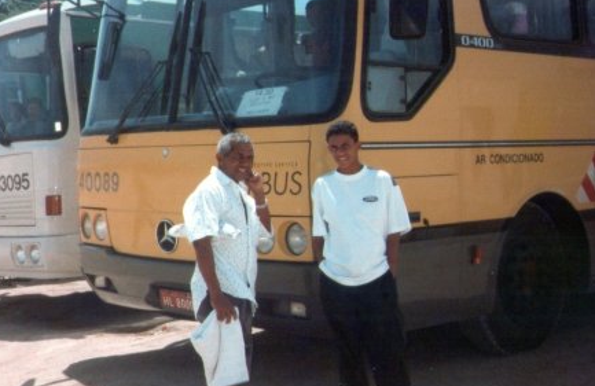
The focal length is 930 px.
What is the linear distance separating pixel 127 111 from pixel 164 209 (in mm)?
814

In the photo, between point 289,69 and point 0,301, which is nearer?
point 289,69

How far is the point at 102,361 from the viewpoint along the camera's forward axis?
24.4 feet

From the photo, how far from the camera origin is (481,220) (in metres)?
6.18

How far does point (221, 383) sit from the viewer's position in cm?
476

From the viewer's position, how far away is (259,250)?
5.50m

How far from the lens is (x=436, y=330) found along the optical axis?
7949 mm

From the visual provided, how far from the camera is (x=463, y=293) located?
606 centimetres

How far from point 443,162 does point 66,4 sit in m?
4.90

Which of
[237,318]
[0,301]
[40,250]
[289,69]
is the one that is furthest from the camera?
[0,301]

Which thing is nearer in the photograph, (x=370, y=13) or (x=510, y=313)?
(x=370, y=13)

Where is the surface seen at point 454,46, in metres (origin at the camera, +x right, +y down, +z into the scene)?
(1.01, -0.95, 6.07)

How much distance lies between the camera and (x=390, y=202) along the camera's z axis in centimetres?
493

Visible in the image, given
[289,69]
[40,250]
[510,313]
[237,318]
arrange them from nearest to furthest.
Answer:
[237,318], [289,69], [510,313], [40,250]

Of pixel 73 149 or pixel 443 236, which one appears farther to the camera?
pixel 73 149

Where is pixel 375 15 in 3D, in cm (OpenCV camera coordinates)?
(47, -106, 557)

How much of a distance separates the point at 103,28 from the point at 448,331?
373 centimetres

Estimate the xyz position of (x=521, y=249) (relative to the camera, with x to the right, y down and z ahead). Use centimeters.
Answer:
(159, 40, 669)

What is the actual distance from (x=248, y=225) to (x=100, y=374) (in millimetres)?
2740

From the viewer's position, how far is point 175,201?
242 inches

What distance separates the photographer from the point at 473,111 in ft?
20.2

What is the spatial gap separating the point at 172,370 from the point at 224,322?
2472 mm

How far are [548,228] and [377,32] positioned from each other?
2.27m
